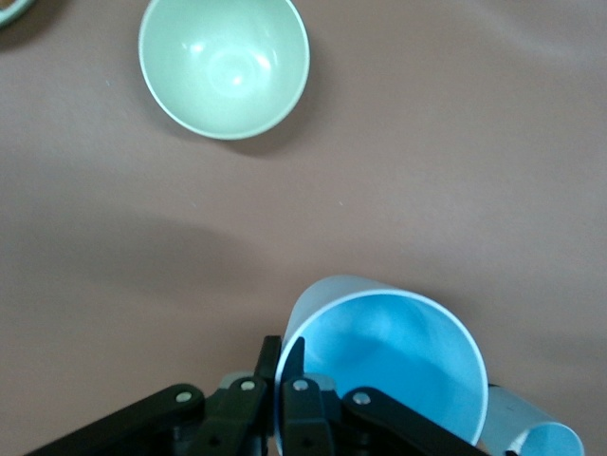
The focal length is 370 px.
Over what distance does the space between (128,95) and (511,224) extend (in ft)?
1.336

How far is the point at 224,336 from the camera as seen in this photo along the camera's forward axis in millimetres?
375

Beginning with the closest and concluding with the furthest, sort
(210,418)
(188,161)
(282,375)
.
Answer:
(210,418) → (282,375) → (188,161)

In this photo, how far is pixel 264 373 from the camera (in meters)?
0.130

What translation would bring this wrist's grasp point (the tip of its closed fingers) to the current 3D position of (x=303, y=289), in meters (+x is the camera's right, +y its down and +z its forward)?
(0.007, -0.004, 0.213)

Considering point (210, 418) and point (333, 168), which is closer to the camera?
point (210, 418)

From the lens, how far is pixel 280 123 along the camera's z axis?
357 mm

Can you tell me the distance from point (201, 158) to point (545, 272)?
0.384 m

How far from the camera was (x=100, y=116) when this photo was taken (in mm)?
342

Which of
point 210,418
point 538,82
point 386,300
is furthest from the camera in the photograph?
point 538,82

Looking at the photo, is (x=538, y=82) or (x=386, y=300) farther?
(x=538, y=82)

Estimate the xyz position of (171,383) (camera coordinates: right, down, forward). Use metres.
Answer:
(-0.139, 0.155, 0.375)

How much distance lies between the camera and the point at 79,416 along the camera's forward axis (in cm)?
37.0

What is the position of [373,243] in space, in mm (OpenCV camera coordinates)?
(69, 12, 379)

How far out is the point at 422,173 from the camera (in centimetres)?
37.5

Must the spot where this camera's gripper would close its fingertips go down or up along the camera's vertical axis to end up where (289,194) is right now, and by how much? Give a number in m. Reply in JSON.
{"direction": "up", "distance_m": 0.100}

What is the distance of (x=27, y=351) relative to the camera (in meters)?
0.358

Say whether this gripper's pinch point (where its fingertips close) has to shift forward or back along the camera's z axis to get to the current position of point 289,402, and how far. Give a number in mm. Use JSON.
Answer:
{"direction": "back", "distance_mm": 55}

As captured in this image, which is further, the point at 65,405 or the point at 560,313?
the point at 560,313

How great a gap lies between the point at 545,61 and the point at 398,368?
36.9 centimetres

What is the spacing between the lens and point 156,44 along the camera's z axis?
0.986 feet

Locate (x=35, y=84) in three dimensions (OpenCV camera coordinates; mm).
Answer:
(-248, -135, 333)

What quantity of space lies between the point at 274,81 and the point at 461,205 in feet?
0.740

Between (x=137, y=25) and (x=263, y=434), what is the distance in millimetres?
365

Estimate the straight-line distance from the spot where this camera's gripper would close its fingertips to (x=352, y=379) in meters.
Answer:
0.051

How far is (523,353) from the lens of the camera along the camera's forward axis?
0.408 m

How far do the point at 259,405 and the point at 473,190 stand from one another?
0.345 meters
